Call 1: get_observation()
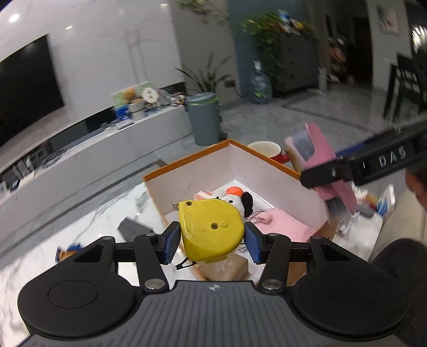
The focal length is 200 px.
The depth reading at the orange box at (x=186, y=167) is thirty-eight centimetres.
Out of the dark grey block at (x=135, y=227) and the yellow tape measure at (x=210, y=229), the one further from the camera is the dark grey block.
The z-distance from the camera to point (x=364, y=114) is one hundred seventy-one centimetres.
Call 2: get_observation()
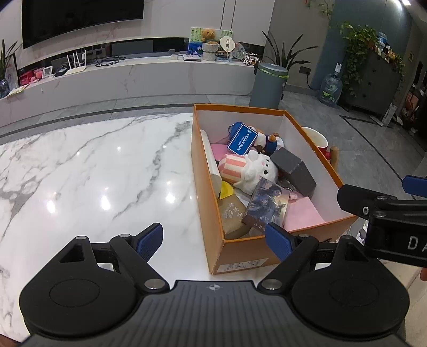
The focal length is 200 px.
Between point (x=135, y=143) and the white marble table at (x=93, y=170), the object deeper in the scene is point (x=135, y=143).
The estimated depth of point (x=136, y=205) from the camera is thirty centimetres.
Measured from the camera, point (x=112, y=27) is one hundred five centimetres away.
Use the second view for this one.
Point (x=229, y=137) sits thirty-nine centimetres from the camera.
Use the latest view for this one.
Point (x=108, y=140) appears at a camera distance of forty-one centimetres.
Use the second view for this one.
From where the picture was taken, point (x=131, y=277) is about six centimetres away.
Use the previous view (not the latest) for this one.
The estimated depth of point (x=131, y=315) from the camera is four centimetres.
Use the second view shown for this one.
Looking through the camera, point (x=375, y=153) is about one hundred thirty-eight centimetres away.
